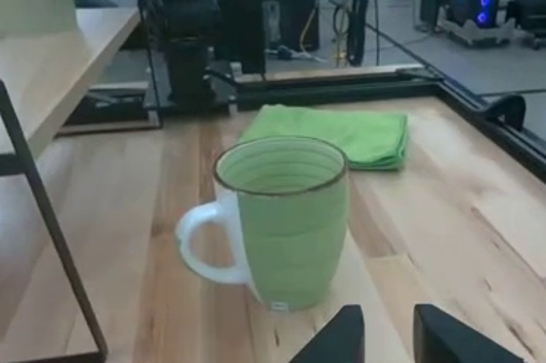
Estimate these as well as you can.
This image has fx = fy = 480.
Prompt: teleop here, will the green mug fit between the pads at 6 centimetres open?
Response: No.

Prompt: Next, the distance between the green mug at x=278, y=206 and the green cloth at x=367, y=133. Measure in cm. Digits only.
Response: 33.0

